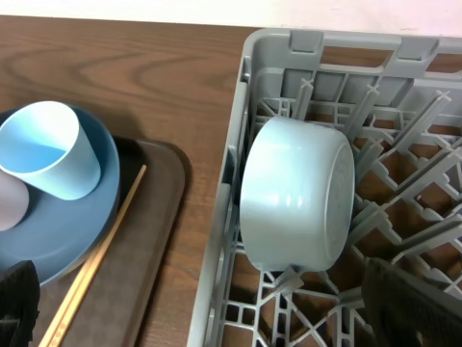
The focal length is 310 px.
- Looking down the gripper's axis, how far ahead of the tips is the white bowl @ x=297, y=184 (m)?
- 0.092 metres or so.
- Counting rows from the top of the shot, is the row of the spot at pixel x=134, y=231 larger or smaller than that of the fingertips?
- The row number is smaller for the spot at pixel x=134, y=231.
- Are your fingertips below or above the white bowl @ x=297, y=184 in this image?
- The fingertips appear below the white bowl @ x=297, y=184 in the image.
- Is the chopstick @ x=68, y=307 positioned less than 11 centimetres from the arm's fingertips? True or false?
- False
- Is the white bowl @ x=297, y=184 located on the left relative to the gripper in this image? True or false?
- False
